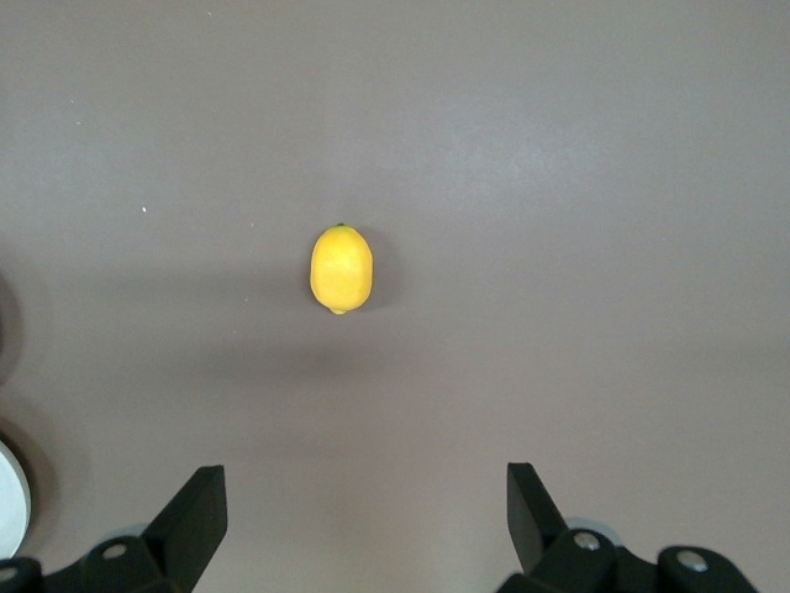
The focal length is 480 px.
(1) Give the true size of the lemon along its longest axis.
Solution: 8.8 cm
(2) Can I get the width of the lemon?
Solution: 5.9 cm
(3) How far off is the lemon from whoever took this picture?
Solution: 45.9 cm
